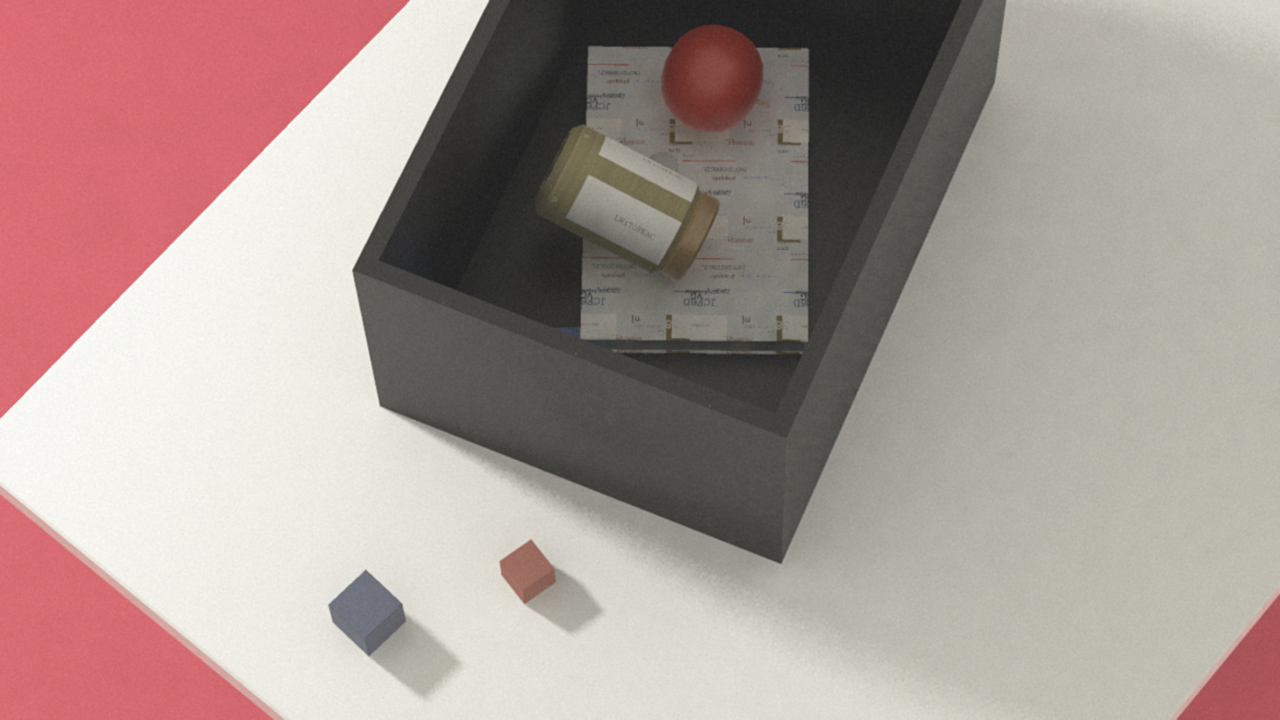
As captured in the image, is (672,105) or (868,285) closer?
(868,285)

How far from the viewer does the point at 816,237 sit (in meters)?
2.69

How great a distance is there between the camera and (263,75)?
3.53 m

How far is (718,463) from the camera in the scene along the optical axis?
8.143 ft

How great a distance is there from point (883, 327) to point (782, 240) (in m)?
0.09

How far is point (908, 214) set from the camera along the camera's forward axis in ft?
8.39

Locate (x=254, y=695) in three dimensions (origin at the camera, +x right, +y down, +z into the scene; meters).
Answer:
(-0.258, 0.225, 2.572)

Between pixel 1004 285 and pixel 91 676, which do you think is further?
pixel 91 676

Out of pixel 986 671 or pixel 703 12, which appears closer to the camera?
pixel 986 671

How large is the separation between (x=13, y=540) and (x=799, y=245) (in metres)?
0.98

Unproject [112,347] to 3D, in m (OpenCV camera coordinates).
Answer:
(-0.367, -0.009, 2.673)

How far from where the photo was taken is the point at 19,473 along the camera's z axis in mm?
2635

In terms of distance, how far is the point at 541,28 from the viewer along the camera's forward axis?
2639 millimetres

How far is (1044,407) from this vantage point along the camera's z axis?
2.64m

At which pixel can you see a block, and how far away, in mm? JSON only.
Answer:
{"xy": [527, 571], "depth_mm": 2571}

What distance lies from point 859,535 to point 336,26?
1.12 meters

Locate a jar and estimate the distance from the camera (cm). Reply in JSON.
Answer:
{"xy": [626, 203], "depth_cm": 259.5}

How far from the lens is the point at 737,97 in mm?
2648

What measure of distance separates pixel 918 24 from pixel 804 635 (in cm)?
44.3
